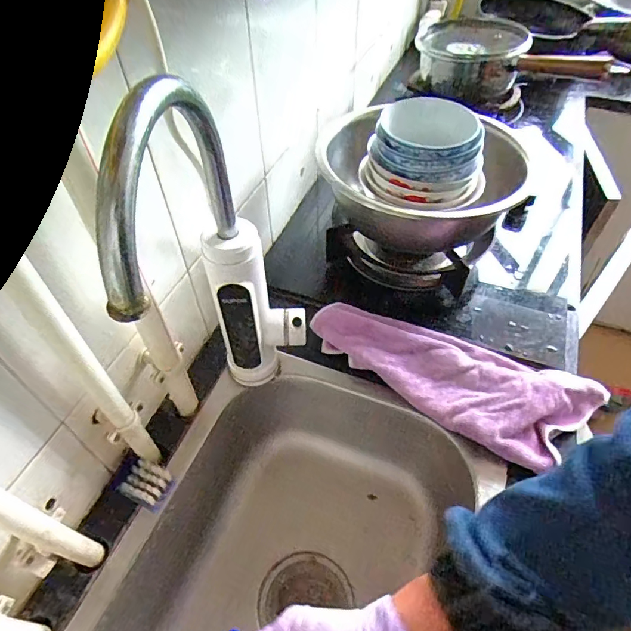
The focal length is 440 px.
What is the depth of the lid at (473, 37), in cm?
84.6
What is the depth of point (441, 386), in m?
0.523
